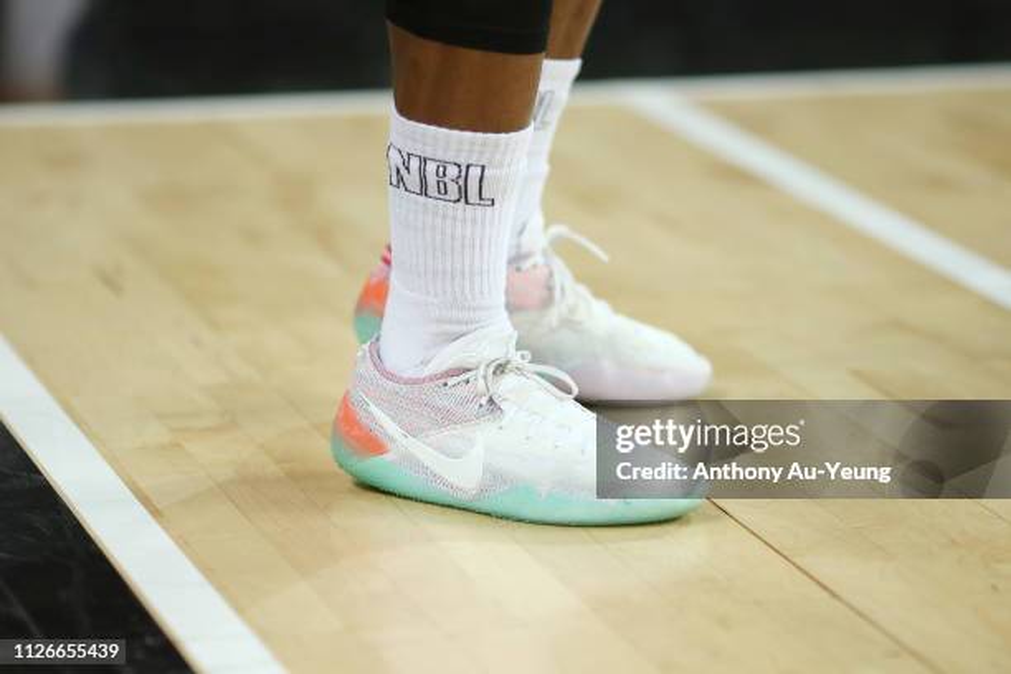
What depth would a depth sensor at the camera report for the surface at column 60, row 478, in m? Leave out the unit.
Answer:
2.26
Is the distance from the camera to the teal shoe sole at column 512, row 496 greater than the distance to the surface at column 626, row 293? (Y/N)
Answer:
N
What is the Euclidean distance between the white basketball shoe at column 481, row 436 and the white crew sock at column 446, row 237, in m? Leave out the unit.
Answer:
0.17
distance camera the white crew sock at column 446, row 237
Report lengths in m. Leave out the unit.
Answer:
2.17
How far is the surface at column 972, row 380 beyond the surface at column 521, row 22 as seen from the camera, in m? Leave out the unit.
Answer:
0.47
